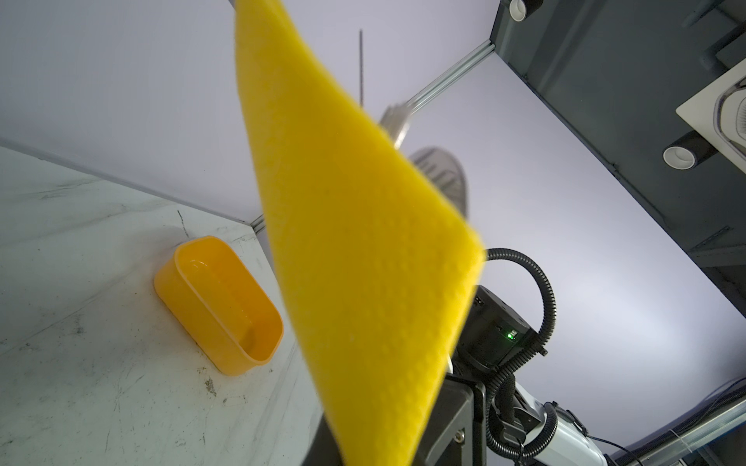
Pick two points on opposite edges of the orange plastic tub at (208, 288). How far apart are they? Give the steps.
Real size ~ 15.9 cm
Edges: (188, 332), (254, 279)
Size in pixels = sqrt((254 - 188)**2 + (332 - 279)**2) = 85 px
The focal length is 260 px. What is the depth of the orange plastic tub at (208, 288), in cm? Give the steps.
Depth = focal length * real size / size in pixels = 260 * 15.9 / 85 = 48.6 cm
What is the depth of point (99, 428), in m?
0.28
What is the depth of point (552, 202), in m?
0.73
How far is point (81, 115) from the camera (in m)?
0.40
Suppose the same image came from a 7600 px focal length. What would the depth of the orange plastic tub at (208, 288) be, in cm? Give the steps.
Depth = focal length * real size / size in pixels = 7600 * 15.9 / 85 = 1421.6 cm
